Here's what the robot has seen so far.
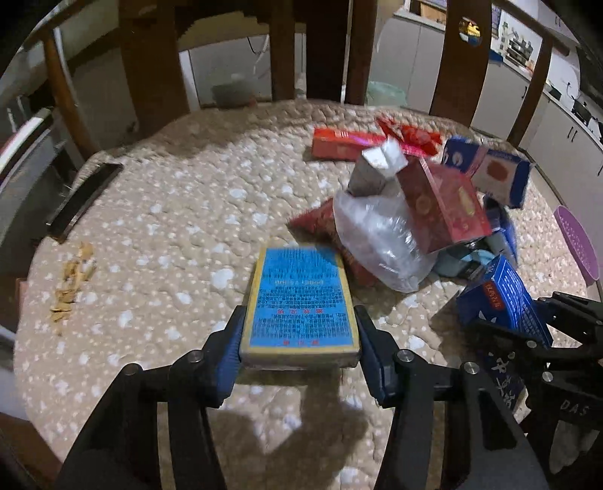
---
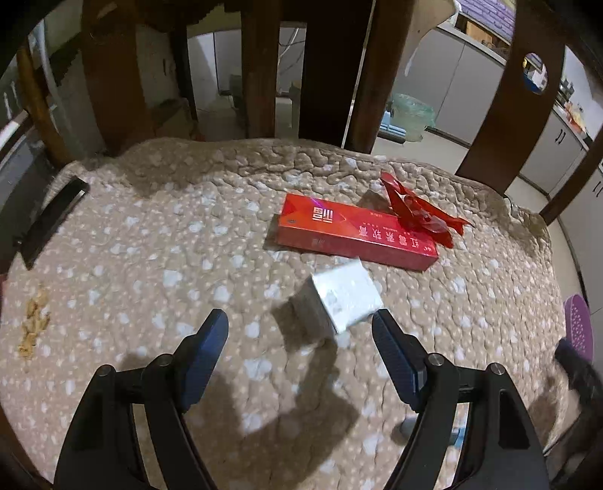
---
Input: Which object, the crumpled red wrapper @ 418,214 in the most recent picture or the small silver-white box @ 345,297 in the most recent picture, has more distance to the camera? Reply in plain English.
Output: The crumpled red wrapper is further.
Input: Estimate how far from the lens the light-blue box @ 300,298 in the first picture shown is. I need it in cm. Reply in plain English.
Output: Its depth is about 11.8 centimeters.
